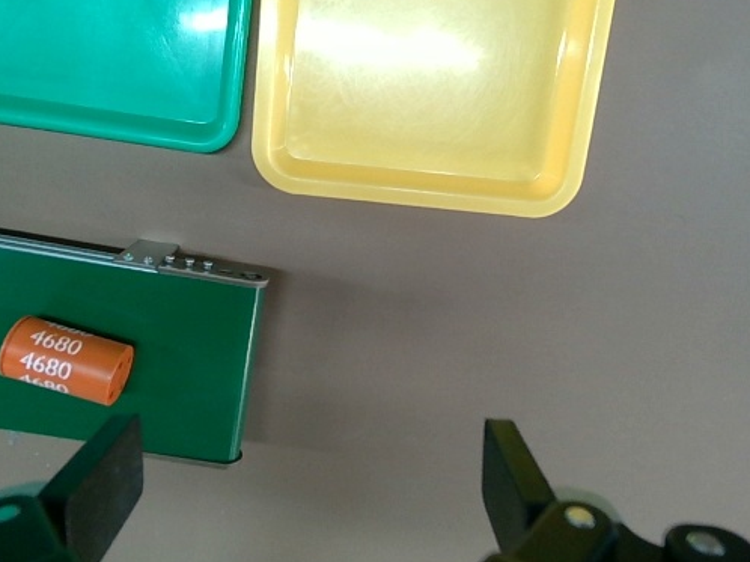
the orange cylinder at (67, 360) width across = 4.5 centimetres
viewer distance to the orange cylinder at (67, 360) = 41.9 centimetres
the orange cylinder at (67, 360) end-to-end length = 8.9 centimetres
